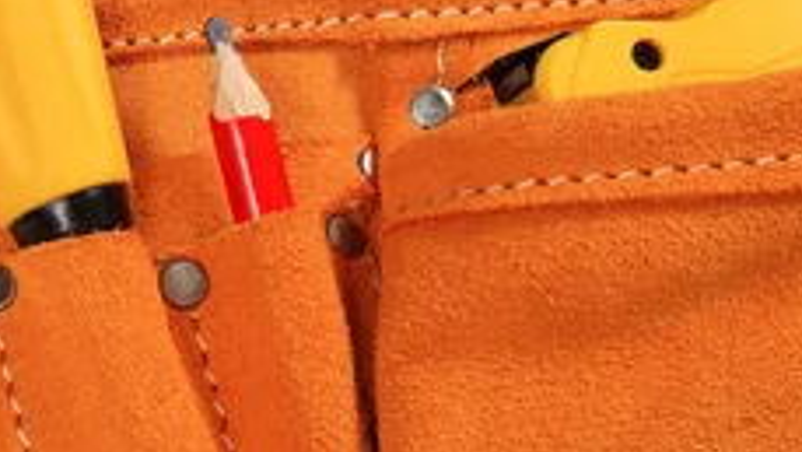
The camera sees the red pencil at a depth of 0.50 m.
